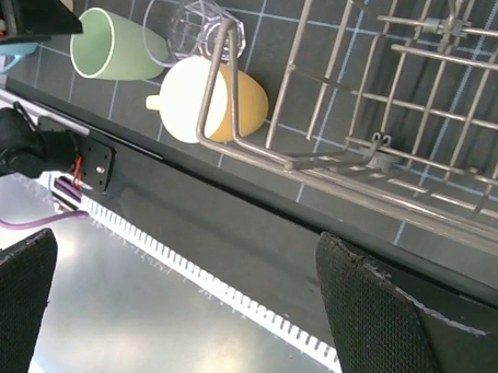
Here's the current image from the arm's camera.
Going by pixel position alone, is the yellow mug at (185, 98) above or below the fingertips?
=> Above.
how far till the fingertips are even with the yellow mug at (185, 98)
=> 24.3 centimetres.
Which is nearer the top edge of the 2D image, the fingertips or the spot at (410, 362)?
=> The fingertips.
